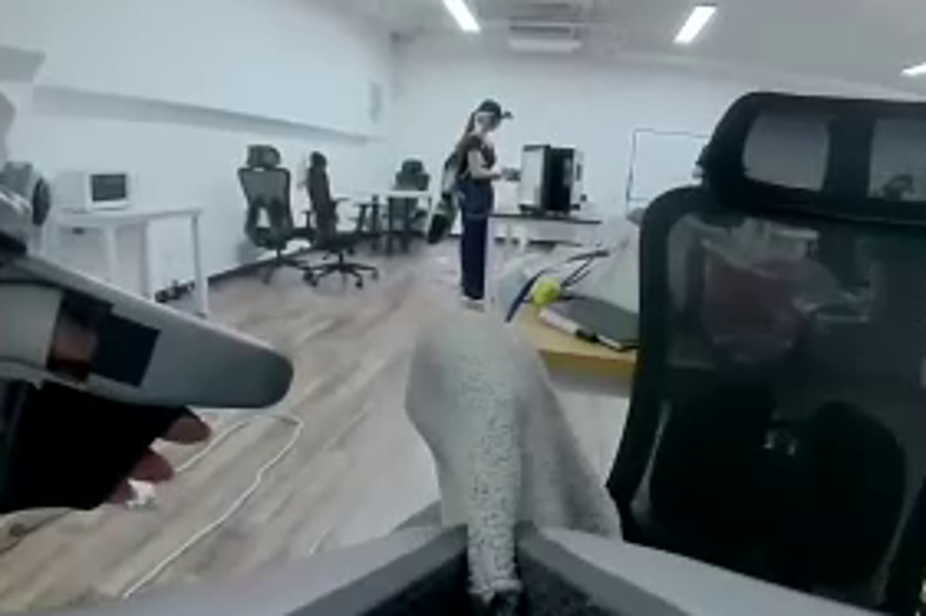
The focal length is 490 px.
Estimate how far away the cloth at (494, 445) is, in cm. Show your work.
Real size: about 3.5 cm
Endpoints: (435, 472), (564, 414)
Size in the image = sqrt((564 - 435)^2 + (472 - 414)^2) = 141 px
Depth = focal length * real size / size in the image = 490 * 3.5 / 141 = 12.2 cm
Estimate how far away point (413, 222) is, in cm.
575.9
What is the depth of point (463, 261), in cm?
372.0
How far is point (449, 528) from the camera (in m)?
0.101
